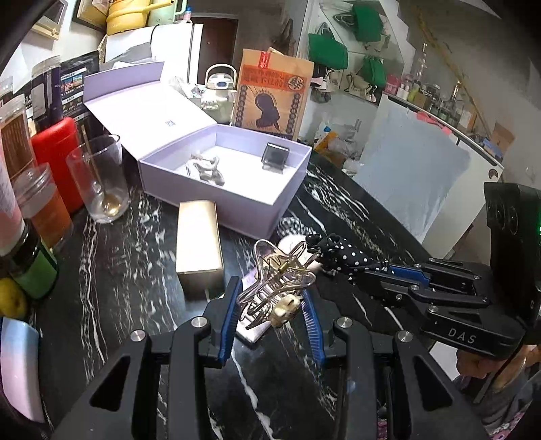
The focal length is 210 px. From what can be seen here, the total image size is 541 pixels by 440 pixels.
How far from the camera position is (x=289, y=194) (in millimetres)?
302

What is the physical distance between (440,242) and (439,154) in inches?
30.31

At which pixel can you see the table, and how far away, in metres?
(111, 278), 0.181 metres

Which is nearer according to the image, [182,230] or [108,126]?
[182,230]

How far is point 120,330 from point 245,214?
0.190 m

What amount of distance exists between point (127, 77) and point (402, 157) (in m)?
0.975

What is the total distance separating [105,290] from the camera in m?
0.169

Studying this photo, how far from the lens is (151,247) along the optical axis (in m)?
0.222

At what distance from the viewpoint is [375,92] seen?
1.931 m

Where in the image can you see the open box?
(237, 190)

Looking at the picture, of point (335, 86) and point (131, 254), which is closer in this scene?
point (131, 254)

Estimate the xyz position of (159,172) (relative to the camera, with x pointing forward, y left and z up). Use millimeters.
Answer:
(252, 152, 79)

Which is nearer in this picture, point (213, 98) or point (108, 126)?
point (108, 126)

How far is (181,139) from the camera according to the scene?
1.070ft

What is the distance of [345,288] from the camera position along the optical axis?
22.5 cm

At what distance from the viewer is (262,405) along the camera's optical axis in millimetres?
126

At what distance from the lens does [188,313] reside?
17.6 cm

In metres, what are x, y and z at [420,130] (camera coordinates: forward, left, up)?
(0.641, -0.645, 0.424)

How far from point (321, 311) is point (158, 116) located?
1.359ft
